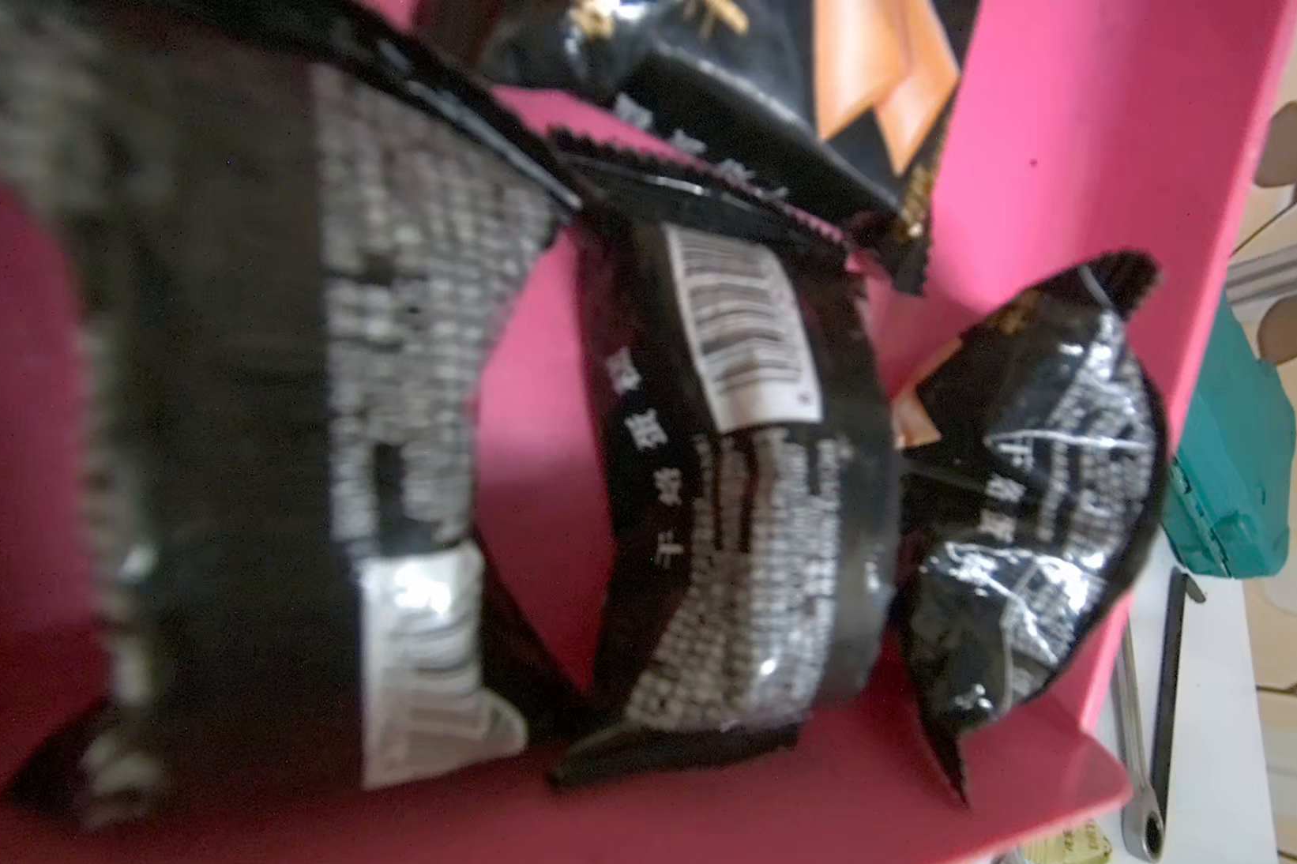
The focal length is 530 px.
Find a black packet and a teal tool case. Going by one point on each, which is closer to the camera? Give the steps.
Black packet: pixel (731, 363), depth ~ 6.0 cm
Teal tool case: pixel (1231, 468), depth ~ 37.2 cm
Depths: 6.0 < 37.2
Closer: black packet
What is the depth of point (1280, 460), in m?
0.426
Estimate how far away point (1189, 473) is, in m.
0.381
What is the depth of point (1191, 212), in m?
0.096
